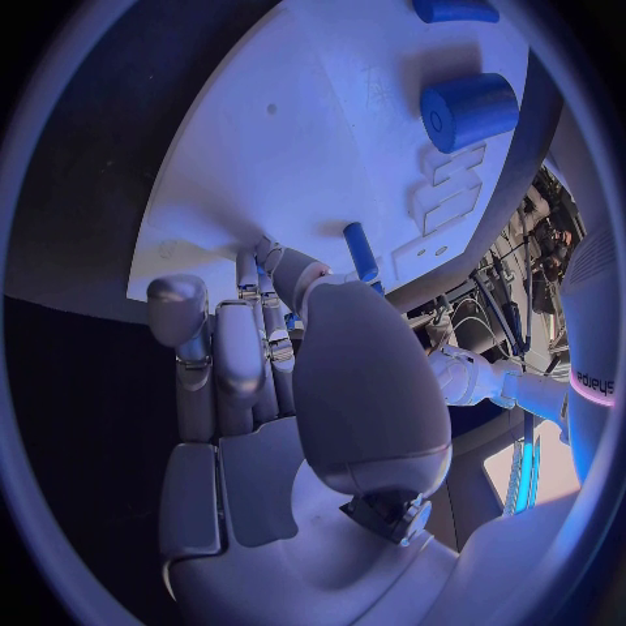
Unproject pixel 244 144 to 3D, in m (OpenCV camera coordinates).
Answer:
(-0.031, -0.065, 0.067)

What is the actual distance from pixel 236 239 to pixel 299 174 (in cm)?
5.8

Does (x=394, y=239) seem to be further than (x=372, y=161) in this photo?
Yes

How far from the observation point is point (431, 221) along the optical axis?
5.44 inches

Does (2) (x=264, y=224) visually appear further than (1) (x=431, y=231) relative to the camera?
No

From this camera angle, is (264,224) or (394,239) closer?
(264,224)

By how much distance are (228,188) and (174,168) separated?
3.2 centimetres

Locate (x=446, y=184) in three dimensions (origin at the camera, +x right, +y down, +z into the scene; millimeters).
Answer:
(117, -87, 108)

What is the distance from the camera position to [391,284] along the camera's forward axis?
0.315m

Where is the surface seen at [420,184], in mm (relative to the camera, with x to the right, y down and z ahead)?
(98, -90, 122)

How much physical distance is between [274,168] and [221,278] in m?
0.119

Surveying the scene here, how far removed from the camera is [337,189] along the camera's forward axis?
109 mm

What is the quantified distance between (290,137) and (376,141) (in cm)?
5.6

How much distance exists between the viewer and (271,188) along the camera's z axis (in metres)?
0.094

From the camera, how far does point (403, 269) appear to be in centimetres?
25.7

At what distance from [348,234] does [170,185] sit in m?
0.125

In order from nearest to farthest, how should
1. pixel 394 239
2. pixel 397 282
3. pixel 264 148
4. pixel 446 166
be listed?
pixel 264 148 → pixel 446 166 → pixel 394 239 → pixel 397 282

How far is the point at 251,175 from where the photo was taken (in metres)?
0.083

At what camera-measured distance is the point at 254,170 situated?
8.1cm

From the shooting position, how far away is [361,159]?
9.7cm

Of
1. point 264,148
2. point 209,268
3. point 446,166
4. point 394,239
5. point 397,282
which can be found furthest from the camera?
point 397,282

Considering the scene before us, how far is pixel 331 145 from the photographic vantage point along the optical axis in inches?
3.20

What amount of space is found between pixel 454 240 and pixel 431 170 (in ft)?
0.594
